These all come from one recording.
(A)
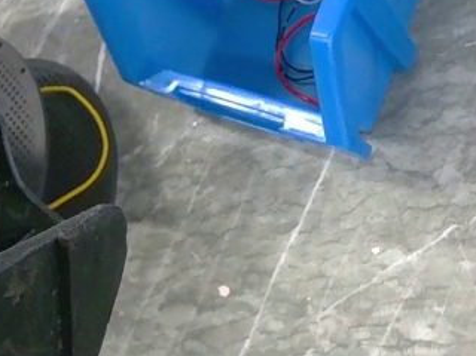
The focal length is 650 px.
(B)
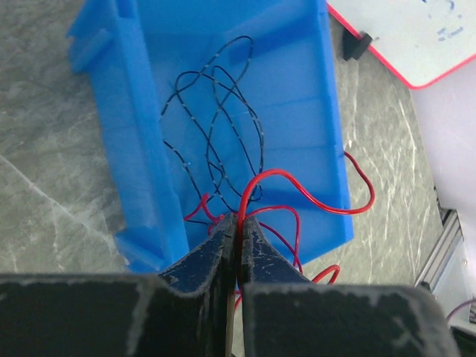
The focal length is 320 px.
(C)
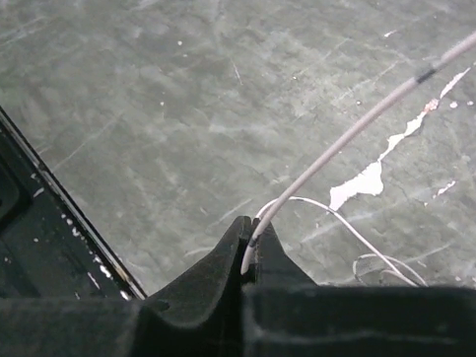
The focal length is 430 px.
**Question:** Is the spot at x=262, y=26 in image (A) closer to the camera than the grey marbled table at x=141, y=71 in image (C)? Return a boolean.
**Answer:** false

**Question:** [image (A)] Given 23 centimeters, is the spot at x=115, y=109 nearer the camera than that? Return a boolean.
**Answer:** false

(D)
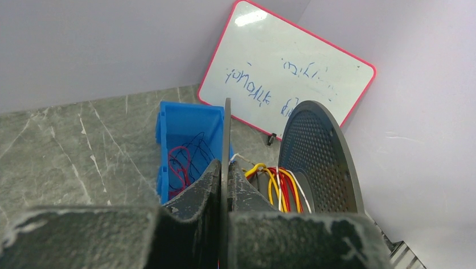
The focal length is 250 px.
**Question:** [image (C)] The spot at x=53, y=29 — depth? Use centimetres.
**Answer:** 32.0

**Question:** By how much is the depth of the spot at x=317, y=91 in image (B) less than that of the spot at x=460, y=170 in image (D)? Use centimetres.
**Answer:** 32.6

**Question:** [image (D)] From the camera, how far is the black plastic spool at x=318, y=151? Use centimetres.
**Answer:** 16.7

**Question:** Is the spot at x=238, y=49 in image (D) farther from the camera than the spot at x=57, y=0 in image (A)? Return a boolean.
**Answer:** true

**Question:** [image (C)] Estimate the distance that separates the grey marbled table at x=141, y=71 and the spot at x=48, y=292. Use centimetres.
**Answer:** 14.8

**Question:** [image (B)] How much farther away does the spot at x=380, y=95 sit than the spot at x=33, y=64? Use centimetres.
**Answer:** 25.6

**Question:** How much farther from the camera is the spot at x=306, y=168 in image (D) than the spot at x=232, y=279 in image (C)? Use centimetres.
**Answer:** 9.7

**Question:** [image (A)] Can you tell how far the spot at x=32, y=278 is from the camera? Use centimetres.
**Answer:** 11.2

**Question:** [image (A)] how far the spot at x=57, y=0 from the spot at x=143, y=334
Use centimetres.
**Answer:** 26.4

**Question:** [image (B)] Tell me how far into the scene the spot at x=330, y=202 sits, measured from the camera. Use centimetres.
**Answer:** 25.3

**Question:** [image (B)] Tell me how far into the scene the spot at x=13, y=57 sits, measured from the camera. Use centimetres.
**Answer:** 21.3

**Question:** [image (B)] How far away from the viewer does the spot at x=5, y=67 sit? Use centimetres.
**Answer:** 21.1

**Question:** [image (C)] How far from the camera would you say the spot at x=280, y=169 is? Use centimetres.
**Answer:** 24.2

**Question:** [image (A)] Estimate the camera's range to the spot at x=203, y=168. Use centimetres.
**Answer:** 42.2

